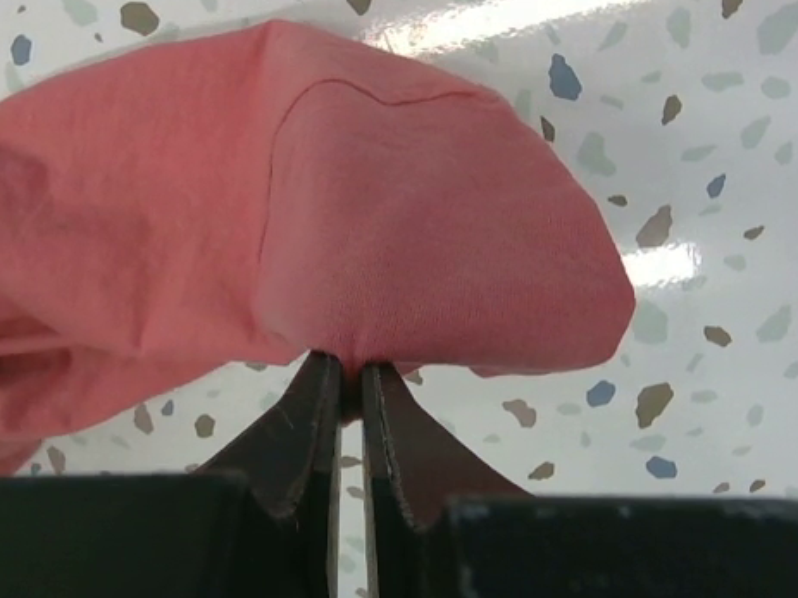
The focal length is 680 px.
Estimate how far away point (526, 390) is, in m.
0.35
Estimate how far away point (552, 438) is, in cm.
35.6
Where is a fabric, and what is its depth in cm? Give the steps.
Position in the image: (155, 154)
Opposite edges: (162, 46), (220, 365)
Apparent size = √((220 - 162)² + (365 - 46)²) = 324 px
Real size ≈ 15.9 cm
Distance from the camera = focal length × real size / apparent size = 680 × 15.9 / 324 = 33.4 cm
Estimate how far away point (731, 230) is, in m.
0.31
